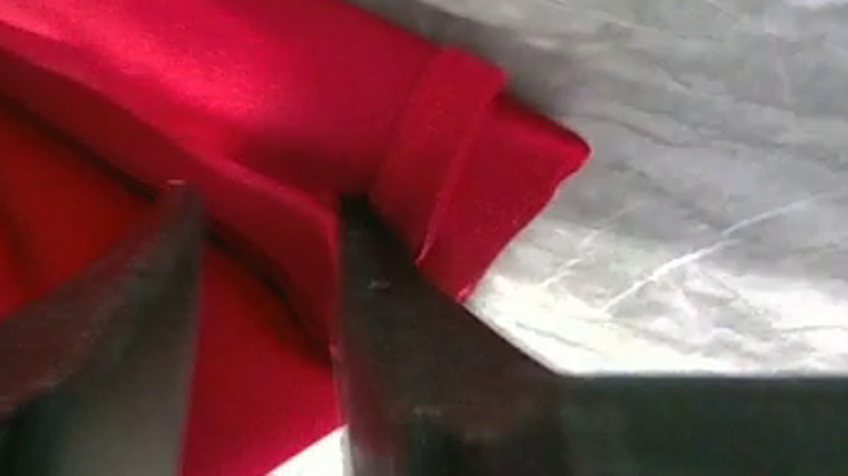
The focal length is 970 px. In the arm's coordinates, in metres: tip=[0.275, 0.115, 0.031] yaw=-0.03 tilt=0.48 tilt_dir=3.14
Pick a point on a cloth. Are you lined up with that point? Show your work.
Cloth: at (85, 57)
Spot straight below the gripper: (274, 197)
Gap right in the picture ~ -0.034 m
Gap up in the picture ~ 0.014 m
Picture right, in the arm's axes = (cos(yaw), sin(yaw)) = (cos(-0.03), sin(-0.03)) = (1.000, -0.030)
Picture up, in the arm's axes = (-sin(yaw), cos(yaw)) = (0.030, 1.000)
Move = gap right * picture right + gap up * picture up = -0.034 * (1.000, -0.030) + 0.014 * (0.030, 1.000) = (-0.034, 0.015) m
Goal = tip + move = (0.275, 0.115) + (-0.034, 0.015) = (0.241, 0.130) m
Length of the move = sqrt((-0.034)**2 + 0.015**2) = 0.037 m
Lined up (within 0.02 m)? 0.037 >= 0.02, so no
